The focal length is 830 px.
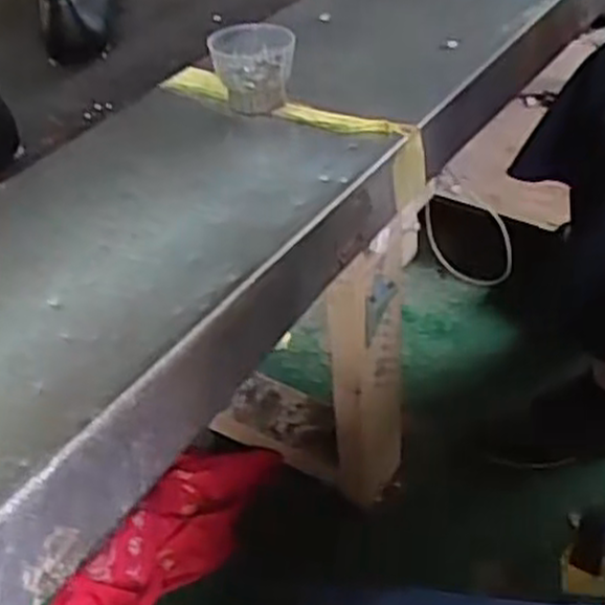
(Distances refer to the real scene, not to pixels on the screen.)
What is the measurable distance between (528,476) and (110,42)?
821 mm

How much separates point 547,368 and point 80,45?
2.898 feet

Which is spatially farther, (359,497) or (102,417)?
(359,497)

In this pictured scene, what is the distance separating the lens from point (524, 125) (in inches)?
58.97

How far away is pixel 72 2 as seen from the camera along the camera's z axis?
80.3cm

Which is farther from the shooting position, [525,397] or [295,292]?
[525,397]

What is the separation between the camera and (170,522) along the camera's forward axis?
115.3 centimetres

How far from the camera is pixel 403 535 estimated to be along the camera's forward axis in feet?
4.074

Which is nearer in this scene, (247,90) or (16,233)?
(16,233)

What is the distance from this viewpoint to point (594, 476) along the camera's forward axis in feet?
3.949

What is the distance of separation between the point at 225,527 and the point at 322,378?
37.4 cm

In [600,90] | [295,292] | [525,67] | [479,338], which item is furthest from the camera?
[479,338]

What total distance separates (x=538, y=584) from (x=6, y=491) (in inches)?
34.90

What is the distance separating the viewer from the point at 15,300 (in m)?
0.496

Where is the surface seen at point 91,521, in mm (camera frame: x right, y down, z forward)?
(-102, 106, 401)

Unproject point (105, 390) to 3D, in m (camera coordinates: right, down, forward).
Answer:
(-0.103, 0.046, 0.432)

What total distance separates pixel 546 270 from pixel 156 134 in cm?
97.1

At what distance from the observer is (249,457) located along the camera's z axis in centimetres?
118.9

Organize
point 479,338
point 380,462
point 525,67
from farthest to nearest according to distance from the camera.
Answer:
point 479,338 → point 380,462 → point 525,67

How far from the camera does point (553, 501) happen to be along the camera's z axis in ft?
3.997

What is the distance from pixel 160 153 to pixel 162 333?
0.630 ft

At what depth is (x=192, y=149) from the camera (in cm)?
61.3

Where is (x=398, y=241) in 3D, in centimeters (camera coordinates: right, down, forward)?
(10.7, -6.8, 92.5)
